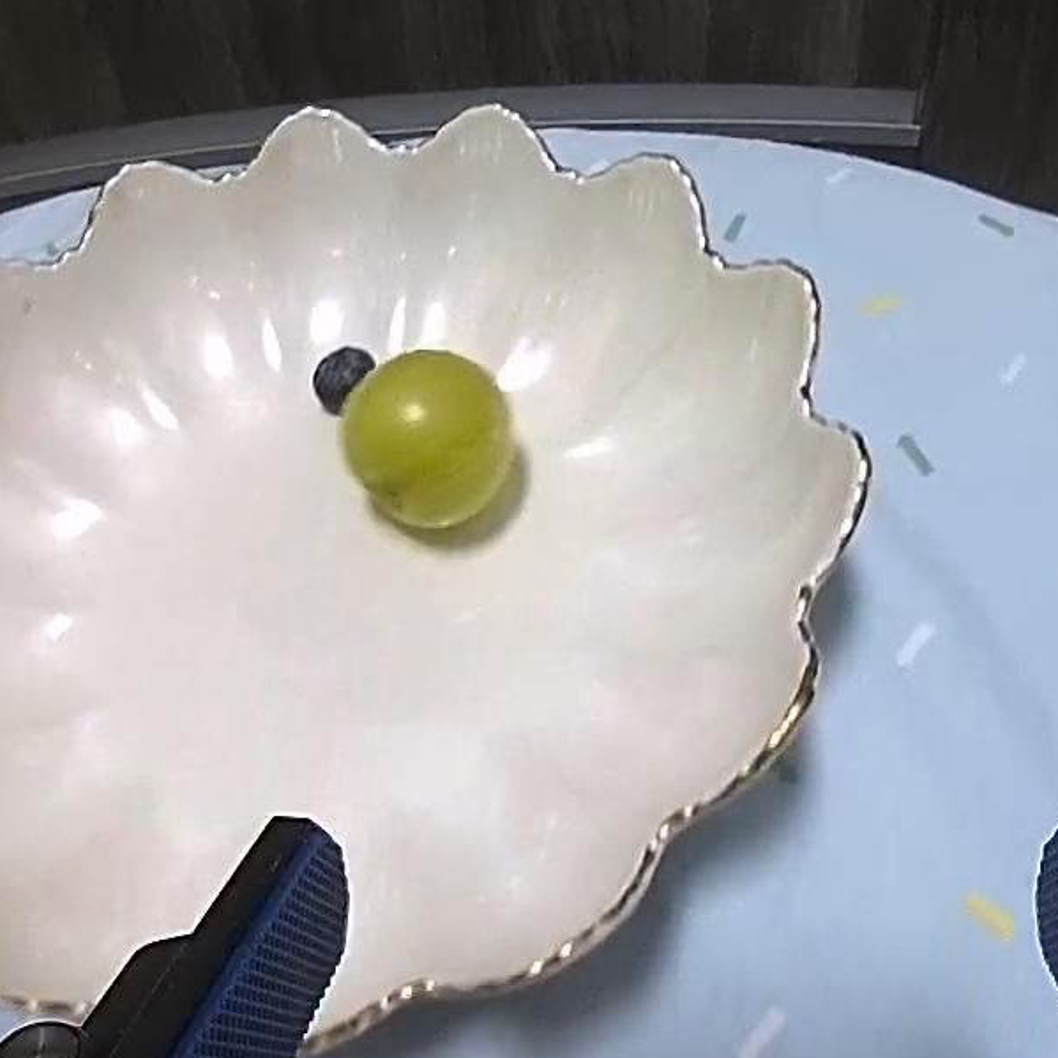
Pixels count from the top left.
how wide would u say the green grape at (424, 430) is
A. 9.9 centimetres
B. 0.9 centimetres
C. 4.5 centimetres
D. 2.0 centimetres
C
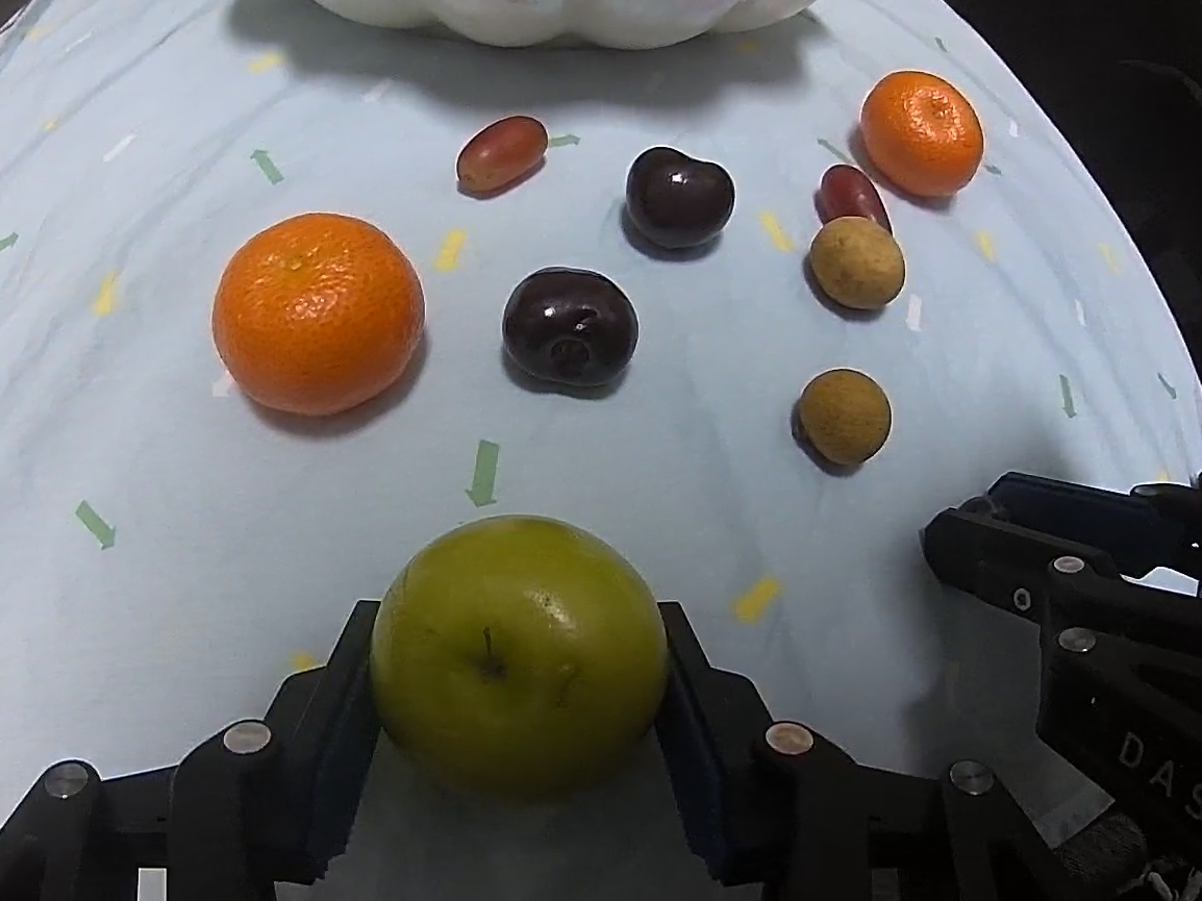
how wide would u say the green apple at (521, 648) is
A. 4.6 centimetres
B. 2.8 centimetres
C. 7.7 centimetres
A
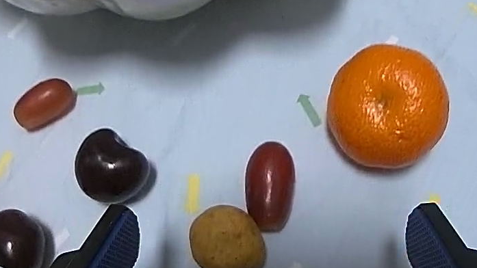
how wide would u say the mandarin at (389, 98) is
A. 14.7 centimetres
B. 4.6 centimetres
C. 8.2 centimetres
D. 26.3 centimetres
B
